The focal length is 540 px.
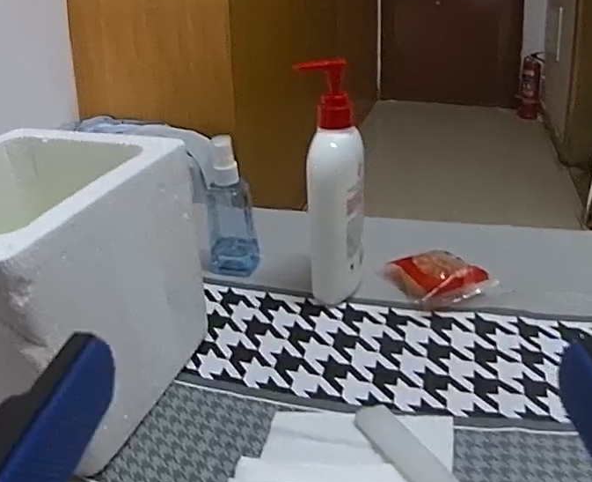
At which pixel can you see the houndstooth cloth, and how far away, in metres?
[422,359], 0.388 metres

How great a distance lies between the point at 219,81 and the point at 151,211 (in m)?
1.254

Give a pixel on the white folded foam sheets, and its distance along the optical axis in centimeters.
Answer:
(334,481), 28.4 centimeters

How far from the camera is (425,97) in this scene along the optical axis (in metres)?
3.796

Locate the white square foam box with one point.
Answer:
(43, 252)

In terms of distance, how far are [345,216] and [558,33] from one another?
3070mm

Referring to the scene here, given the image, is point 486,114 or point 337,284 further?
point 486,114

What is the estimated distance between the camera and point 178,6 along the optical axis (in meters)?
1.422

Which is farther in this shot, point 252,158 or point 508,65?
point 508,65

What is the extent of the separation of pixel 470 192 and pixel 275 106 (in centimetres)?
108.2

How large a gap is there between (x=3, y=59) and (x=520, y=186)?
2.258 metres

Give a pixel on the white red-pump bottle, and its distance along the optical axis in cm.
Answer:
(334,200), 41.1 cm

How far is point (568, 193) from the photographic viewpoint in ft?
7.668

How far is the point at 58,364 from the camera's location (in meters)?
0.098

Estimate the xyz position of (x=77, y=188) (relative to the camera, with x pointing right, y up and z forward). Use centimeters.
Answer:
(-16.8, 3.7, 39.1)

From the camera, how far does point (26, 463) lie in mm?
75

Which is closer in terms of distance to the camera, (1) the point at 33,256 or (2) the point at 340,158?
(1) the point at 33,256

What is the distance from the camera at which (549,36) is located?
10.110 feet

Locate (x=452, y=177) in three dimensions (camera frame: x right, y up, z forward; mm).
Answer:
(776, 308, 2587)

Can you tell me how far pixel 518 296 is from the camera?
1.455 feet

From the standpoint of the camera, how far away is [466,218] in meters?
2.204
